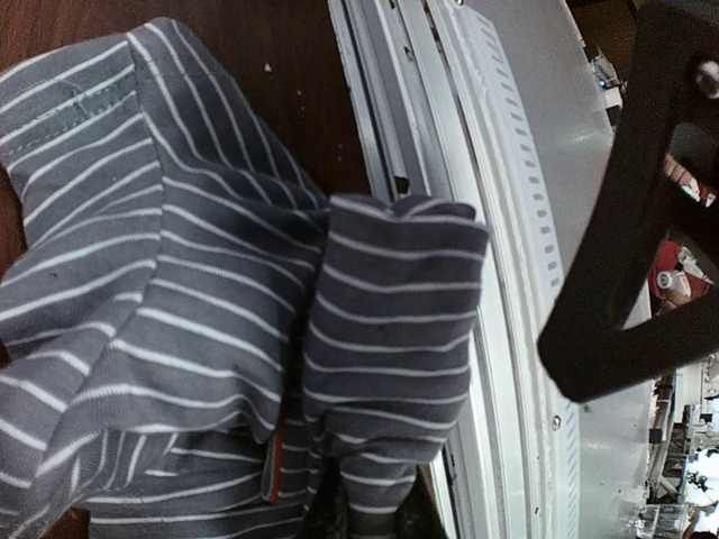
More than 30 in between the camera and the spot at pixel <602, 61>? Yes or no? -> No
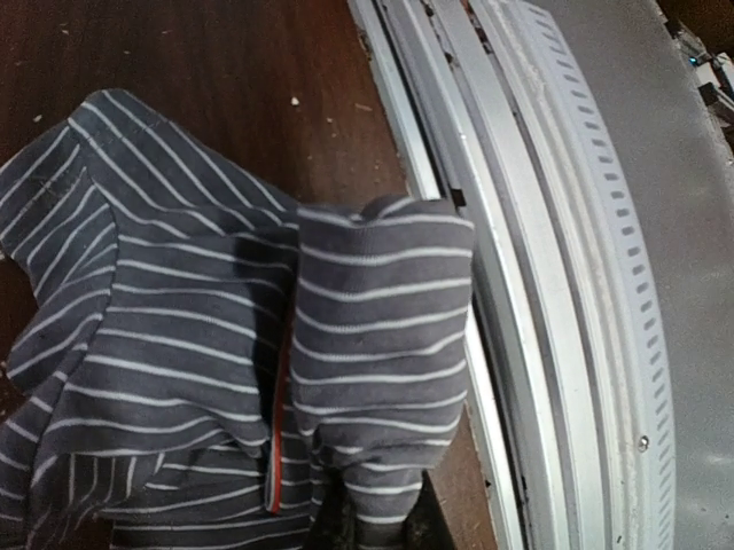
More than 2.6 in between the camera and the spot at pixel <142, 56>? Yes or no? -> Yes
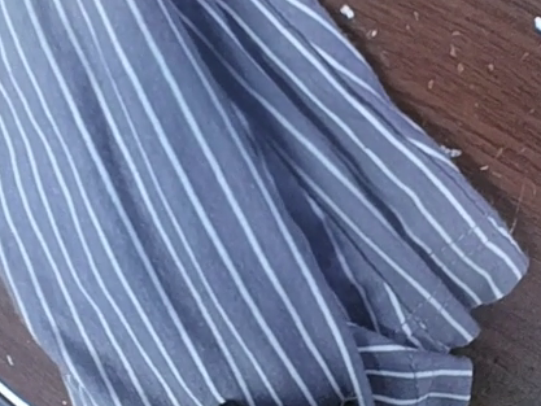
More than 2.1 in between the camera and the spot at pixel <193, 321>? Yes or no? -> Yes
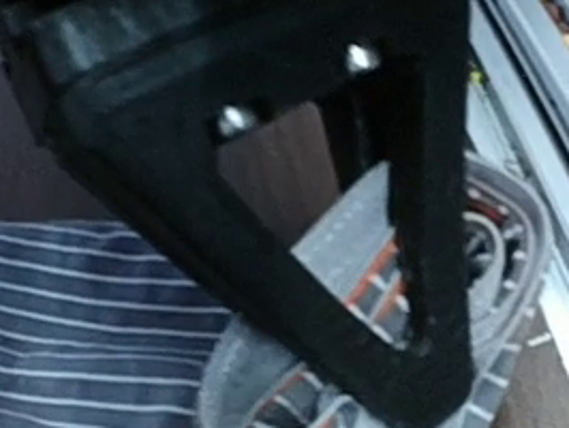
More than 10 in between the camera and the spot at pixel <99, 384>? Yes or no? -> No
